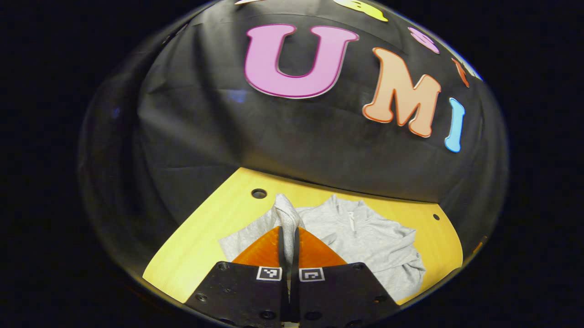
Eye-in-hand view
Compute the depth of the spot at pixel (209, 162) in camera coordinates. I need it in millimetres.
516 millimetres.
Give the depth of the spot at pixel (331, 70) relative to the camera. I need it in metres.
0.294 metres.
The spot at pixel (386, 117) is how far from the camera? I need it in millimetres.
348 millimetres.
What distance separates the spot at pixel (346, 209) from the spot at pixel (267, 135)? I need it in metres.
0.369 metres.
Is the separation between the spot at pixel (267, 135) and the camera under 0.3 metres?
No.
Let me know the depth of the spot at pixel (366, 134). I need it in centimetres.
38.6 centimetres.
